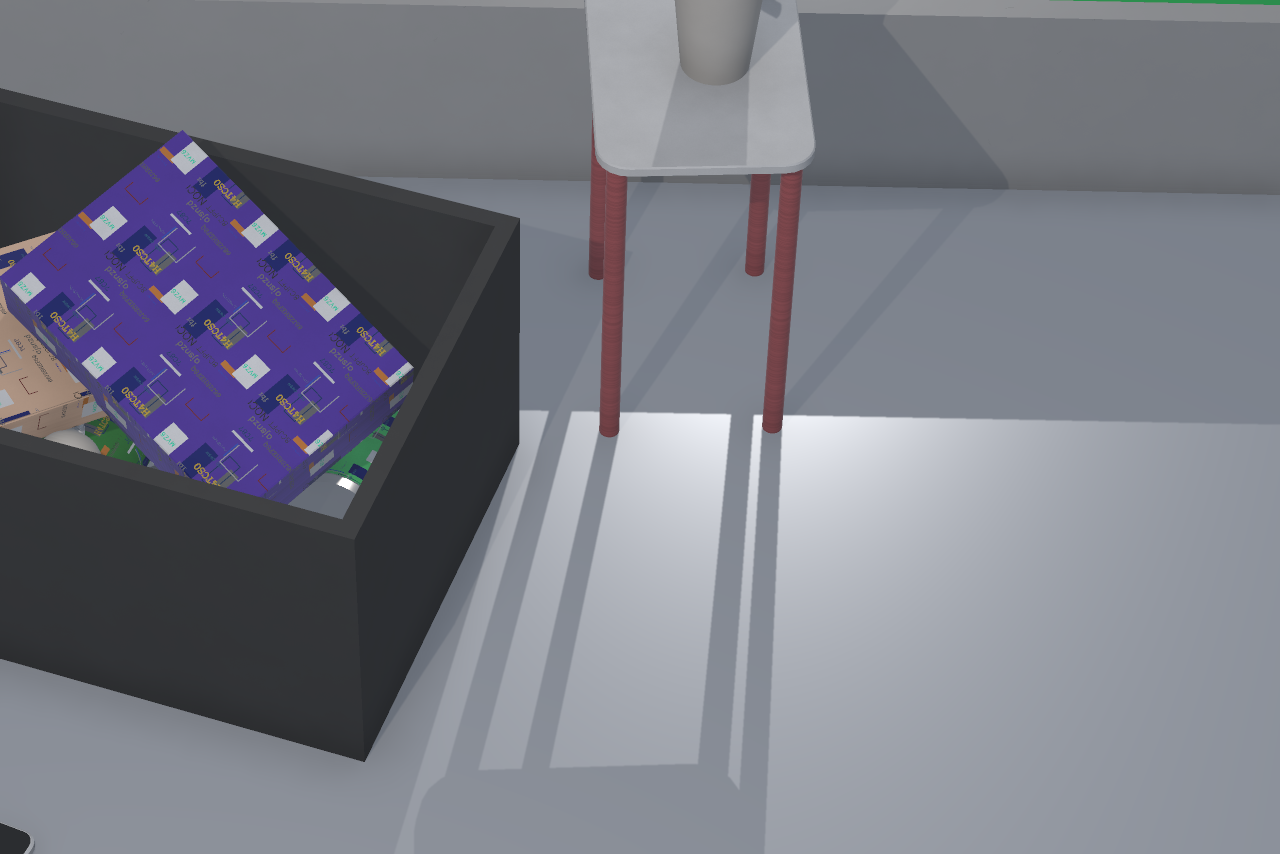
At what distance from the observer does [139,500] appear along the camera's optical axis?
7.366 feet

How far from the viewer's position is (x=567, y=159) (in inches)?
107.75

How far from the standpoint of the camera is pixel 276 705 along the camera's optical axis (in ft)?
7.716

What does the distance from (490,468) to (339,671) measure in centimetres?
24.7

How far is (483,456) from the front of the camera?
2.468 metres

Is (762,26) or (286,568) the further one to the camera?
(762,26)

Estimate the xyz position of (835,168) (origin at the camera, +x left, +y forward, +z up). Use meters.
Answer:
(-0.148, 2.743, 0.195)

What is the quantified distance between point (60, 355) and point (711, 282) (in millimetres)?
552

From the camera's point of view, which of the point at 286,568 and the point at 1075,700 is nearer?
the point at 286,568

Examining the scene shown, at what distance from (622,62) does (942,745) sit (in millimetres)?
502

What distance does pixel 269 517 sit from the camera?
221.5 centimetres

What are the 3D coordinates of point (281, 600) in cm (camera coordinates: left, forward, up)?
(22.4, 227.1, -10.9)

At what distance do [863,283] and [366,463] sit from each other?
471 mm

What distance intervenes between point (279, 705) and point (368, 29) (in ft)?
1.819

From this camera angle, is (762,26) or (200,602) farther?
(762,26)

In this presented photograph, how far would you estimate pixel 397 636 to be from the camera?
236.5cm

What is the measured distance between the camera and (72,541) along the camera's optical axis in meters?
2.297

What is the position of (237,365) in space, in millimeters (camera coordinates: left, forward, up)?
(255, 2300, 39)

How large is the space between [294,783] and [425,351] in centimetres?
33.0

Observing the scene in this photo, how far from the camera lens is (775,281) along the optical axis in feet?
8.095

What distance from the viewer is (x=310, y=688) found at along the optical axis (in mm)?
2327
